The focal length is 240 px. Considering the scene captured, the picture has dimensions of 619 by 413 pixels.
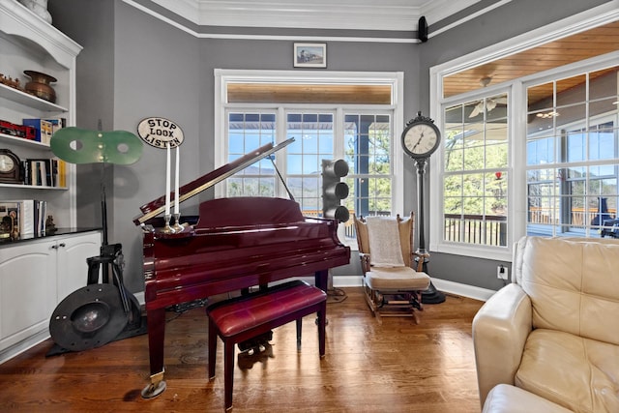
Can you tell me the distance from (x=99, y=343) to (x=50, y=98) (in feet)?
7.70

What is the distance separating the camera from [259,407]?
139cm

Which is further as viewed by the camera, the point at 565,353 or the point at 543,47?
the point at 543,47

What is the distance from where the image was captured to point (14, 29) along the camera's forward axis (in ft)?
6.59

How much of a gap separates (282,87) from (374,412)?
3.48 meters

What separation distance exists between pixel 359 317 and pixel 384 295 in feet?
2.29

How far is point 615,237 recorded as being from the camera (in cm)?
235

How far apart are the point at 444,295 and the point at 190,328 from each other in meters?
2.79

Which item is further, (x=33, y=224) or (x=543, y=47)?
(x=543, y=47)

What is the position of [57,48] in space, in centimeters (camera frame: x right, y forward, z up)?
(-242, 233, 152)

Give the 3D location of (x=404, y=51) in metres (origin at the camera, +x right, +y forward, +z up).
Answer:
(1.27, 3.22, 2.06)

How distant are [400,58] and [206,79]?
2.57 metres

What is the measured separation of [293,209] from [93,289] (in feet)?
5.53

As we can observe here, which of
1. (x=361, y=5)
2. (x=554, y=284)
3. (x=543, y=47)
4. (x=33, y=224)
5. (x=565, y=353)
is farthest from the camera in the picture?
(x=361, y=5)

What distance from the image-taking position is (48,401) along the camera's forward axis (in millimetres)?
1425

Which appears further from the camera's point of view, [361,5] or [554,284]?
[361,5]

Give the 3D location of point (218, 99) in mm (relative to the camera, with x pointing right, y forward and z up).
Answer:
(-1182, 3131, 1388)

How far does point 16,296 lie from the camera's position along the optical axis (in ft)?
5.91

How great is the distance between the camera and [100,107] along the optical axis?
252 cm

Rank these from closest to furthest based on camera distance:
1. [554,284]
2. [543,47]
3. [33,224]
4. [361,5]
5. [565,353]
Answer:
[565,353] → [554,284] → [33,224] → [543,47] → [361,5]

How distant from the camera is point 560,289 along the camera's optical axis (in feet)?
4.50

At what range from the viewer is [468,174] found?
303 centimetres

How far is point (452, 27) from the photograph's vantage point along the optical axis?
2967 mm
